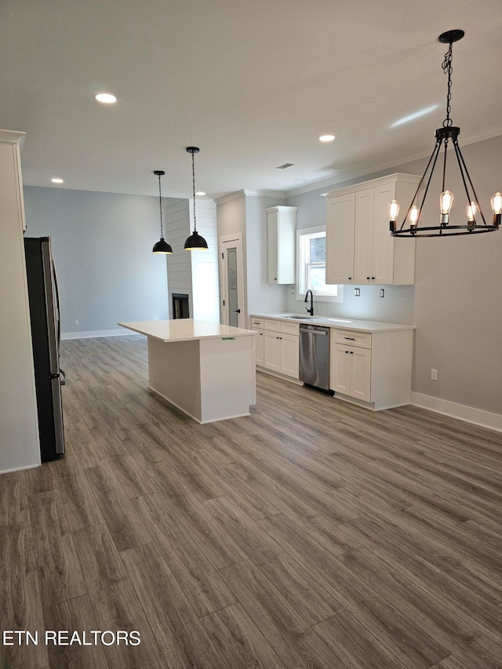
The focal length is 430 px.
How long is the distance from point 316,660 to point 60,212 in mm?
9625

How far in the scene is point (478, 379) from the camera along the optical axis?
4.12 m

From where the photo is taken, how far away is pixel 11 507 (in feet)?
8.91

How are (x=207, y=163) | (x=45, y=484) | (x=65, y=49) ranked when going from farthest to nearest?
(x=207, y=163) → (x=45, y=484) → (x=65, y=49)

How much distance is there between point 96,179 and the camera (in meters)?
5.79

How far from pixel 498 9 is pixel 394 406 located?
3.55 meters

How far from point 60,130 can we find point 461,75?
10.5 ft

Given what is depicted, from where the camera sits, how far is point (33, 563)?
2.17 metres

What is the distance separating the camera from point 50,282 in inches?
129

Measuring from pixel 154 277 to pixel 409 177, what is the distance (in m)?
7.23

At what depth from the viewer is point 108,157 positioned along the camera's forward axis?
466 centimetres

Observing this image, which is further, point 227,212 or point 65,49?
point 227,212

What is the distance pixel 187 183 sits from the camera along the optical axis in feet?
19.9

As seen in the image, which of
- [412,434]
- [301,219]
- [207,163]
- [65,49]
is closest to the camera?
[65,49]

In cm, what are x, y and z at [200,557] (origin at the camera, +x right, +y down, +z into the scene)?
(-26, 114, 222)

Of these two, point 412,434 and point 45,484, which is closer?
point 45,484

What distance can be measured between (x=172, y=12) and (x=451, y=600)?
3030mm

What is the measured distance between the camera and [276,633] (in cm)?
173

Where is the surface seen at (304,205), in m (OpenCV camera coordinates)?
(0.78, -1.89, 6.32)

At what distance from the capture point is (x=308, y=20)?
219cm

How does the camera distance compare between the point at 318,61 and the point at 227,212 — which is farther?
the point at 227,212

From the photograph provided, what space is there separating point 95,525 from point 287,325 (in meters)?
3.76

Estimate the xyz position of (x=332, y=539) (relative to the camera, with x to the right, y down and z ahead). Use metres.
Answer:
(0.45, 1.11, 2.35)
